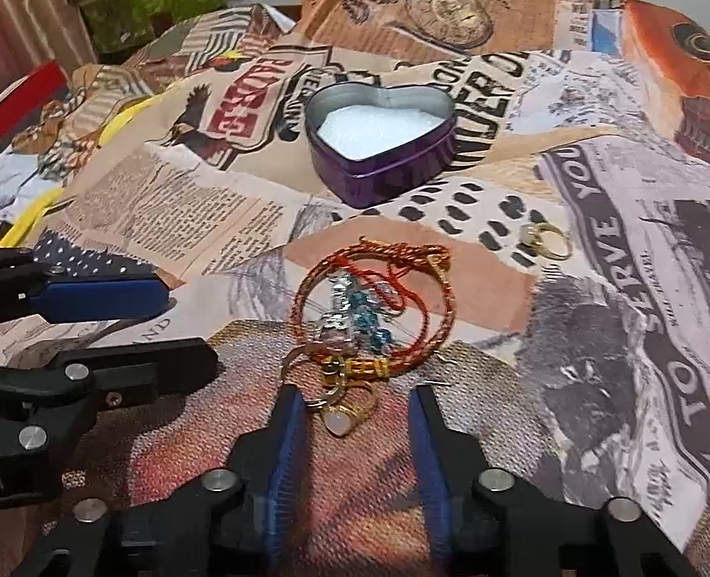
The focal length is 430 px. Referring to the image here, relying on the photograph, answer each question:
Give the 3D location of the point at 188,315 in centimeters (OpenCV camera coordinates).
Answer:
(-6.6, 1.1, 16.1)

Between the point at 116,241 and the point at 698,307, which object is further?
the point at 116,241

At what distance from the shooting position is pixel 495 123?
0.29 meters

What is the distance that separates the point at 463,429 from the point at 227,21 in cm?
111.3

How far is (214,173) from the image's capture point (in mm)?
289

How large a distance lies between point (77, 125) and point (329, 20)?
560 mm

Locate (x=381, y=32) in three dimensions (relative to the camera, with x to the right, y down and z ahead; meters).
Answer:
(0.035, -0.329, 0.482)

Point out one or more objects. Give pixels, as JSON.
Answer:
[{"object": "heart tin", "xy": [380, 140]}]

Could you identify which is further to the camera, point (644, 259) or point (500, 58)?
point (500, 58)

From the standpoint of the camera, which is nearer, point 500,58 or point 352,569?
point 352,569

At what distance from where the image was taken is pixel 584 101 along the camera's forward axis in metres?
0.28

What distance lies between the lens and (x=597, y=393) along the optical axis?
4.73 inches

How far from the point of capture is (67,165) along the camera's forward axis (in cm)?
61.2

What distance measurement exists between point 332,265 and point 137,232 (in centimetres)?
14.9

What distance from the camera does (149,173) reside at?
282mm

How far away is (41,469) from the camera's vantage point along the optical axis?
0.222 ft

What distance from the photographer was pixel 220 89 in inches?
13.04

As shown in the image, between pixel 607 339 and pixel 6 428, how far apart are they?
18.3cm
